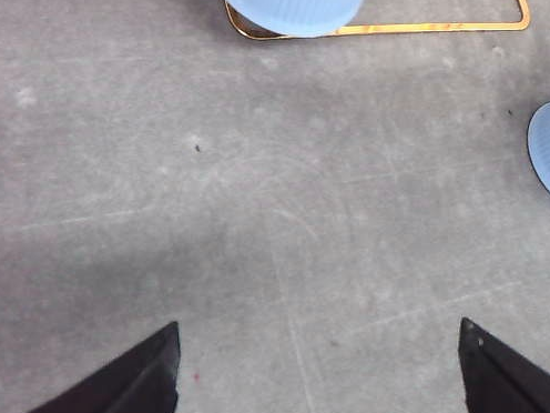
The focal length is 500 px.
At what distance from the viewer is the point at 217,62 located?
0.939 ft

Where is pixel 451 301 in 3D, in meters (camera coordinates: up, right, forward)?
(-0.055, 0.102, 0.284)

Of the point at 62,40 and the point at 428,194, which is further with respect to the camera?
the point at 428,194

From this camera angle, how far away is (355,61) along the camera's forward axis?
0.314 m

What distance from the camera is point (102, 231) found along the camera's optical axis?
0.796 ft

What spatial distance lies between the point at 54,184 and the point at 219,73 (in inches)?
4.05

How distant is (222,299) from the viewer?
24.9cm

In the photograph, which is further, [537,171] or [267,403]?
[537,171]

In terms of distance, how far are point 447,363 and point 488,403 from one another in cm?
18.5

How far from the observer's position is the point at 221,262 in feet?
0.833

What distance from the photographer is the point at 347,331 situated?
26.1 cm

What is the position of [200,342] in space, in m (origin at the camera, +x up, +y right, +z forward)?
(-0.064, -0.035, 0.240)

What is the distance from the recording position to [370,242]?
0.920 ft

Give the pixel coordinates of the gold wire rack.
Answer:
(439, 28)

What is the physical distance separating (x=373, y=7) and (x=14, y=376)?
287 millimetres

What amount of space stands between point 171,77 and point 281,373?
163mm

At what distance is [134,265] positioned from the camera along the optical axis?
242 millimetres
